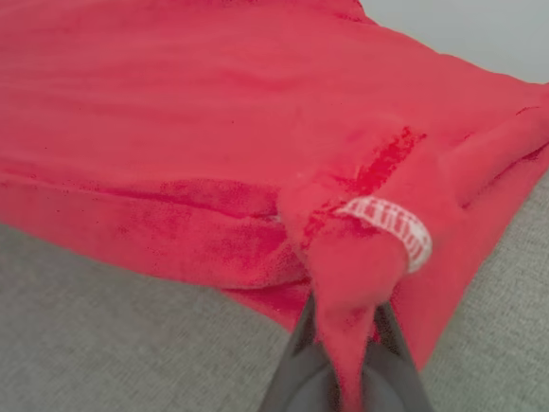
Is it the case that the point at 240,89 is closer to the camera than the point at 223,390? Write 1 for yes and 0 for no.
0

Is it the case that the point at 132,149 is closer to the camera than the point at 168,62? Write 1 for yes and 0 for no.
1

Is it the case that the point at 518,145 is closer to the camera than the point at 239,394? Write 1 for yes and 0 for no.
0

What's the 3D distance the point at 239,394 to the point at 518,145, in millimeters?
160 mm.

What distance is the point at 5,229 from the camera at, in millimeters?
205 mm.

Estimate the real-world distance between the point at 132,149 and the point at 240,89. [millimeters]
67 mm.

